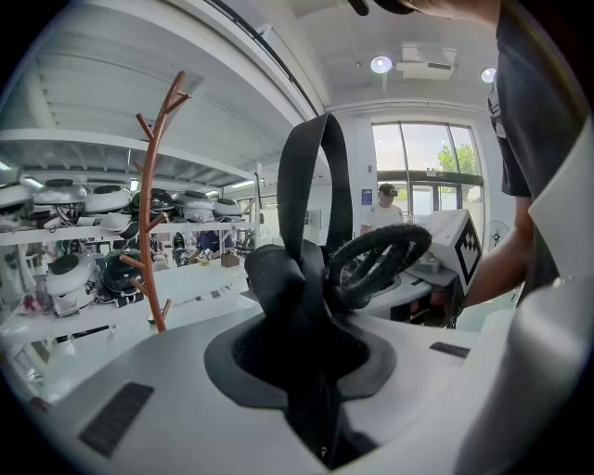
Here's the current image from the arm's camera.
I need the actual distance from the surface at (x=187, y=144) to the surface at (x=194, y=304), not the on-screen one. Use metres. 2.65
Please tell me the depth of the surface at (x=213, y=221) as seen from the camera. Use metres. 0.97
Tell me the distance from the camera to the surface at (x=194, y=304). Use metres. 1.20
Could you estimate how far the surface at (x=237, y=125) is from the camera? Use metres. 1.73
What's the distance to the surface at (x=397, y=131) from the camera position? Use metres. 3.20
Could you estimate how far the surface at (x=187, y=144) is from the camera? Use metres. 1.87
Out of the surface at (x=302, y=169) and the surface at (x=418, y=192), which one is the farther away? surface at (x=418, y=192)
